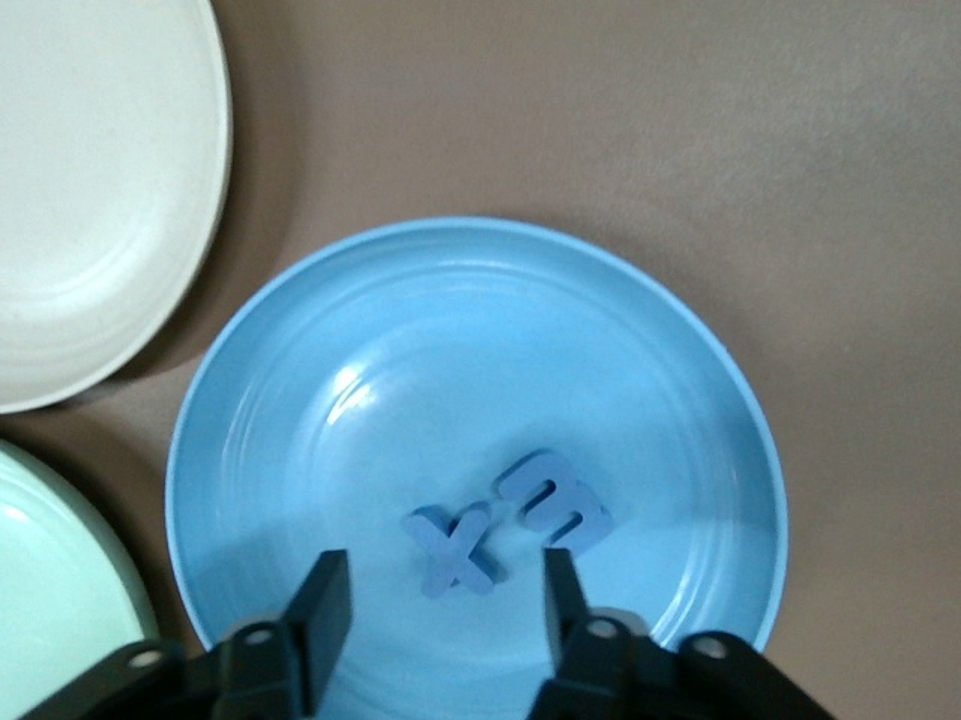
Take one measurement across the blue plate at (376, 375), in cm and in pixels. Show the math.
True size ≈ 18.9 cm
Edge pixels: (167, 469), (780, 469)
Size in the image = 780 − 167 = 613 px
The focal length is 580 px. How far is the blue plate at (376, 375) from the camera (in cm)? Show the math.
Depth = focal length × true size / size in the image = 580 × 18.9 / 613 = 17.9 cm
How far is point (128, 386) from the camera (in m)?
0.218
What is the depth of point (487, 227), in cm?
16.8
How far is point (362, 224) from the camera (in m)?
0.199
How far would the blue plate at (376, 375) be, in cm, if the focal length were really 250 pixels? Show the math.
Depth = focal length × true size / size in the image = 250 × 18.9 / 613 = 7.7 cm
